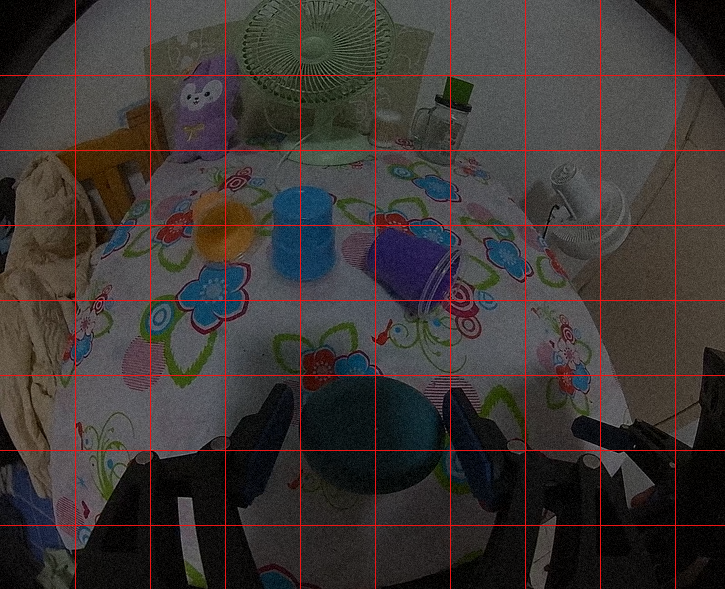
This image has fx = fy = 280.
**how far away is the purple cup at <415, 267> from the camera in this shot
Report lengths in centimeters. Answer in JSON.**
{"result_cm": 23.1}

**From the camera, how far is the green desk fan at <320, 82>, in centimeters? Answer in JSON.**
{"result_cm": 28.0}

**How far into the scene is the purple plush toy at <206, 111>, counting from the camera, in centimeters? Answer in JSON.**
{"result_cm": 33.7}

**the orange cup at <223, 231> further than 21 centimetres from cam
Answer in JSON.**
{"result": true}

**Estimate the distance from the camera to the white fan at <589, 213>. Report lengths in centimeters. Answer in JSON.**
{"result_cm": 54.6}

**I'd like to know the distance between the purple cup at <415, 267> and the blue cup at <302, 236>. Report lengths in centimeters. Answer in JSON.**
{"result_cm": 10.0}

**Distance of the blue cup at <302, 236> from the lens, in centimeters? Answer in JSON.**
{"result_cm": 22.8}

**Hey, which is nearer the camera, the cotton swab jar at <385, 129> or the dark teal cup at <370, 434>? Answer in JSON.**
{"result": "dark teal cup"}

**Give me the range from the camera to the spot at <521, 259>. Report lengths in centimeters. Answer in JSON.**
{"result_cm": 35.7}

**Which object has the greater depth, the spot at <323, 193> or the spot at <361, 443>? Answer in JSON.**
{"result": "spot at <323, 193>"}

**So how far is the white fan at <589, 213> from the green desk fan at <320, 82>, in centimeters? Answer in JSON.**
{"result_cm": 73.5}

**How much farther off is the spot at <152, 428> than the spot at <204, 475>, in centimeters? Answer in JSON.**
{"result_cm": 11.4}

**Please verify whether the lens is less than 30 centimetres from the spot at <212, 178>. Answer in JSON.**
{"result": false}

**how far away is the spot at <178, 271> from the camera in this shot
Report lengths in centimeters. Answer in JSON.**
{"result_cm": 26.6}

